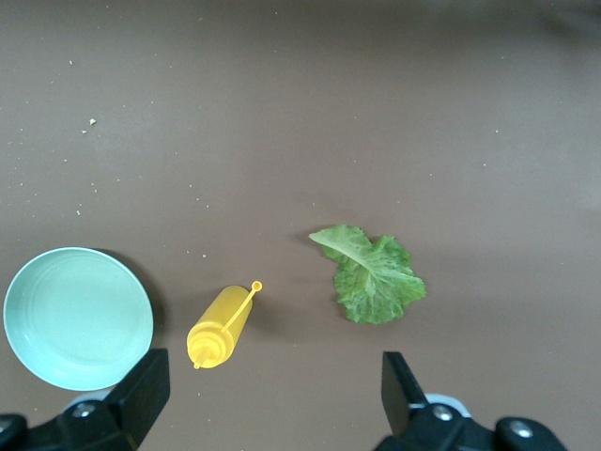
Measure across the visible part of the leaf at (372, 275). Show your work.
Actual size ≈ 13.9 cm
Opposite edges: (351, 226), (392, 319)
Apparent size = √((392 - 351)² + (319 - 226)²) = 102 px
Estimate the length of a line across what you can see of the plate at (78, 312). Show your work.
Actual size ≈ 19.5 cm
Opposite edges: (27, 367), (127, 267)
Apparent size = √((127 - 27)² + (367 - 267)²) = 141 px
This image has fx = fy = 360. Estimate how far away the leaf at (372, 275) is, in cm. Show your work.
Distance from the camera = focal length × actual size / apparent size = 360 × 13.9 / 102 = 49.1 cm
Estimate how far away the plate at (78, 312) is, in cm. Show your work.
Distance from the camera = focal length × actual size / apparent size = 360 × 19.5 / 141 = 49.8 cm
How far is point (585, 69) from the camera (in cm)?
46.7
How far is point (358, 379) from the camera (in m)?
0.515
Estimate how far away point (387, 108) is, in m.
0.472
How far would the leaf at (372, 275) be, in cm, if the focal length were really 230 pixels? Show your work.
Distance from the camera = focal length × actual size / apparent size = 230 × 13.9 / 102 = 31.3 cm
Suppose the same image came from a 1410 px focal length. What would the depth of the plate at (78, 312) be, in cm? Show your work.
Distance from the camera = focal length × actual size / apparent size = 1410 × 19.5 / 141 = 195.0 cm
